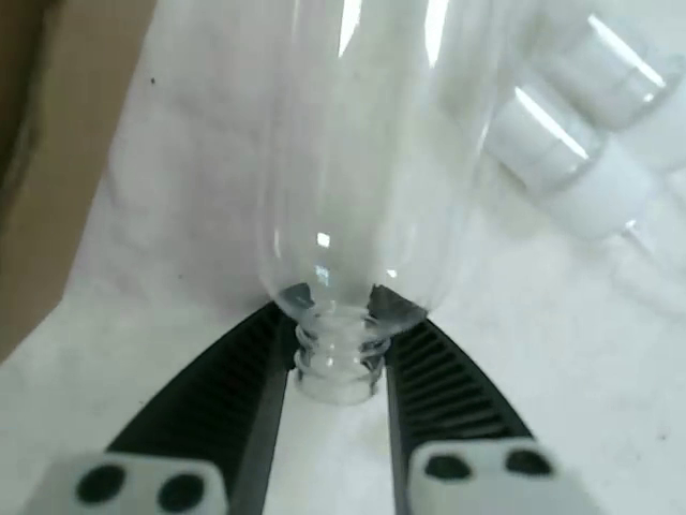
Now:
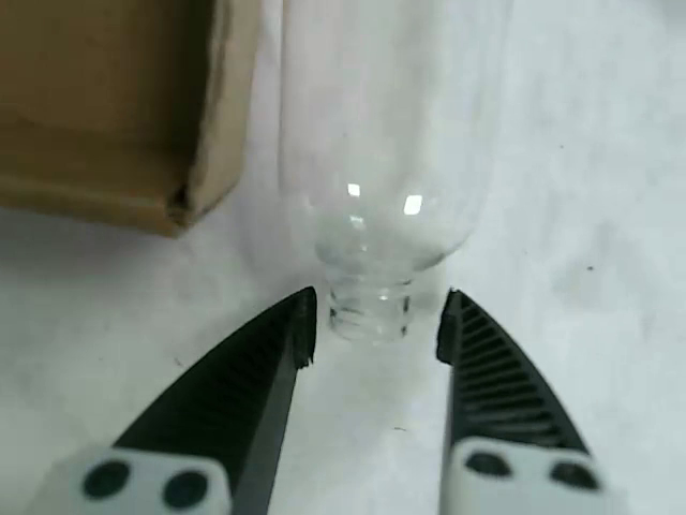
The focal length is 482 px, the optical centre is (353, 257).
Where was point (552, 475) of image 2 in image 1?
on the gripper
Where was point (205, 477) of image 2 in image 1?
on the gripper
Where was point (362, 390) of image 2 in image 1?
hidden
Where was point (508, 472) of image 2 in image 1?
on the gripper
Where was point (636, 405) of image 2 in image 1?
out of view
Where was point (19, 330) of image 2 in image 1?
out of view
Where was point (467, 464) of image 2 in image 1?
on the gripper
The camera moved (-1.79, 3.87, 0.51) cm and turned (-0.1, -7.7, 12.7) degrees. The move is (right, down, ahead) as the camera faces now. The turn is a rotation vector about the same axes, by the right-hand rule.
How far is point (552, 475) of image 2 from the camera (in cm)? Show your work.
In image 1: it moves with the camera, so can't triangulate
Estimated depth ≈ 7.5 cm
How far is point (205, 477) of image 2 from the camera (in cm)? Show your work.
In image 1: it moves with the camera, so can't triangulate
Estimated depth ≈ 7.5 cm
